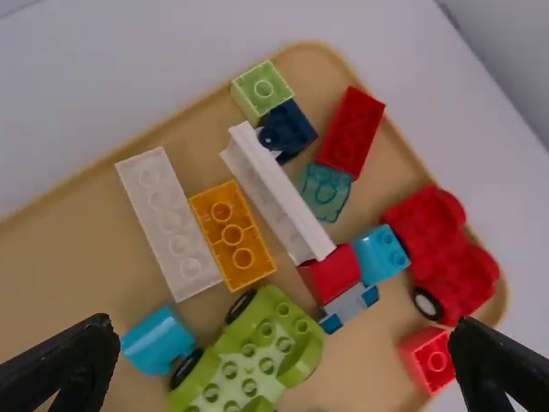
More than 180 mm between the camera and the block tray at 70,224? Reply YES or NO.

YES.

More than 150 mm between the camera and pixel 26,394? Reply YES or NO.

NO.

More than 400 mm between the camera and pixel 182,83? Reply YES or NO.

NO.

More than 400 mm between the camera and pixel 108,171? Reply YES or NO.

NO.

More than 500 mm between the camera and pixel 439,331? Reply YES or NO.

NO.

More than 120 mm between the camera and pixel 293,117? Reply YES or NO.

YES.

